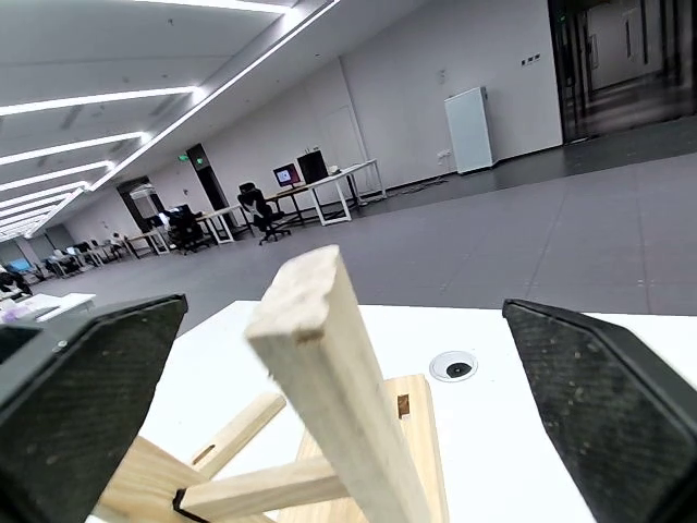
How much is the distance from pixel x=438, y=466 to pixel x=559, y=323? (Unit: cm) A rough figure will do. Just the number.
25
Find the distance between the leaning leg near x=326, y=369 and the camera. (Unit: cm) A rough figure will do. Just the number.
6
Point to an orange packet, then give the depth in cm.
not visible
